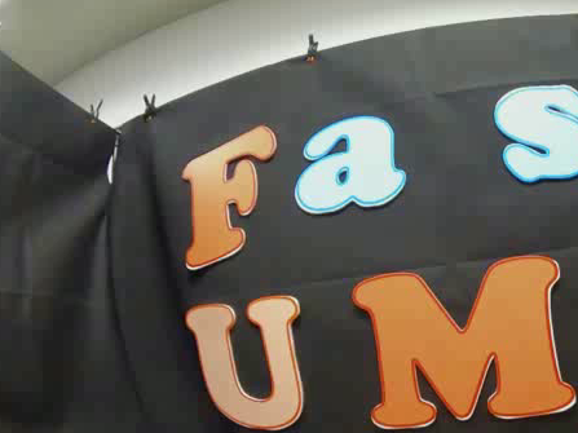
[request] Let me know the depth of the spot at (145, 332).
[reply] around 39.1 in
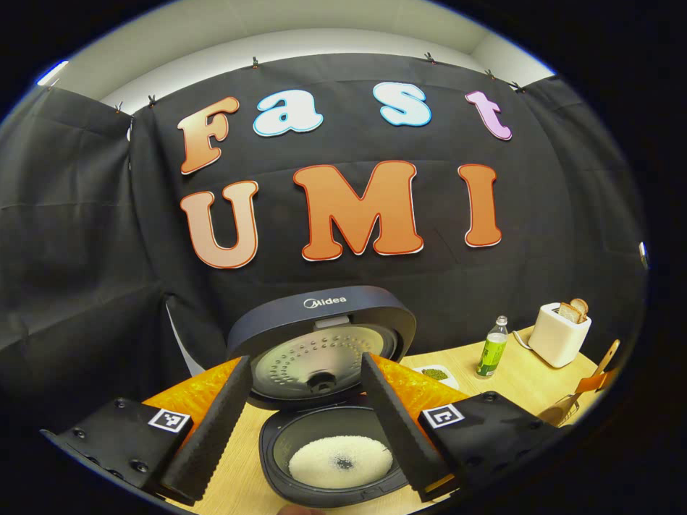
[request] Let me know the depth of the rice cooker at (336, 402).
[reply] around 12.2 in
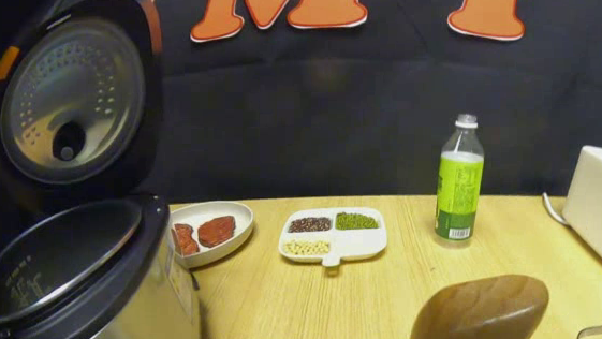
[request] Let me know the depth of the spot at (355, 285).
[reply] around 15.2 in
